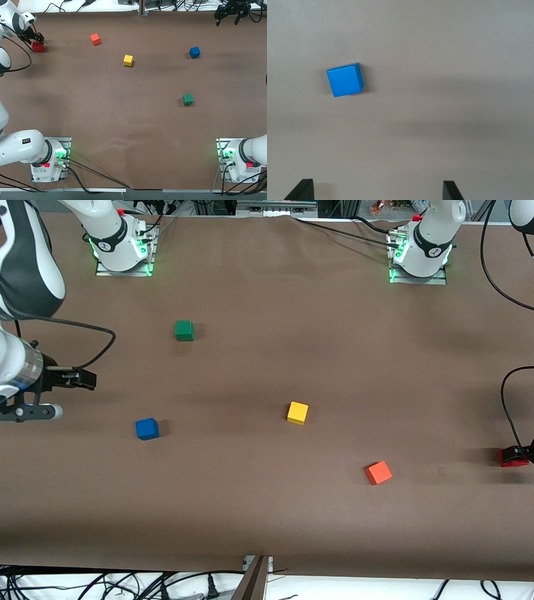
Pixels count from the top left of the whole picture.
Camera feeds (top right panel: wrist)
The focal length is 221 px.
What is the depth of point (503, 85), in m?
0.436
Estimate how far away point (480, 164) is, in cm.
48.7
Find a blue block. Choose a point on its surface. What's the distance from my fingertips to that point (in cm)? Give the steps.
Where the fingertips would meet: pixel (380, 186), depth ~ 16.4 cm
Blue block: pixel (345, 80), depth ~ 38.0 cm
Ahead = object depth - fingertip depth = 38.0 - 16.4 = 21.6 cm
Right of the fingertips ~ -7.5 cm
Down from the fingertips ~ -10.4 cm
Distance = sqrt(ahead**2 + right**2 + down**2) = sqrt(21.6**2 + (-7.5)**2 + (-10.4)**2) = 25.1 cm
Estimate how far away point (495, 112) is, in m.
0.452
